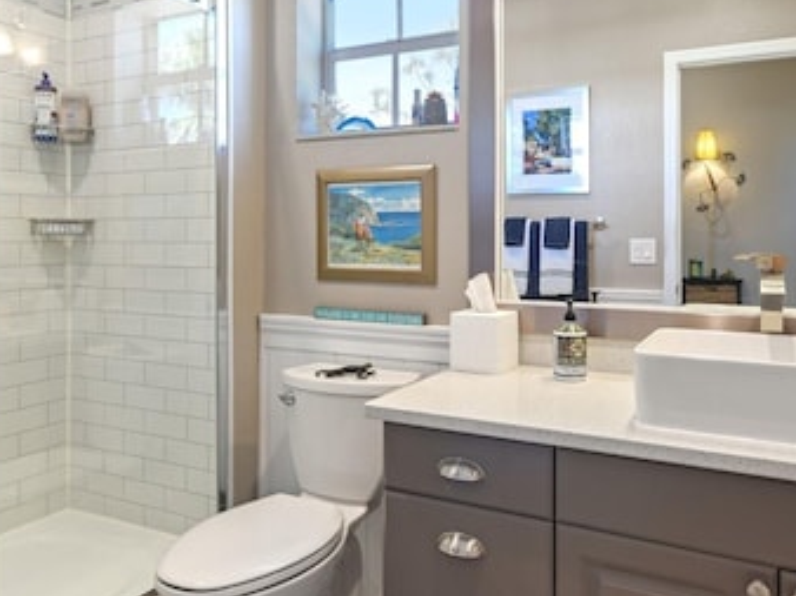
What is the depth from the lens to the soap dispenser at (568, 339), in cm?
165.6
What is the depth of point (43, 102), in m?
2.285
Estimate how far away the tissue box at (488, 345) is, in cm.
173.8
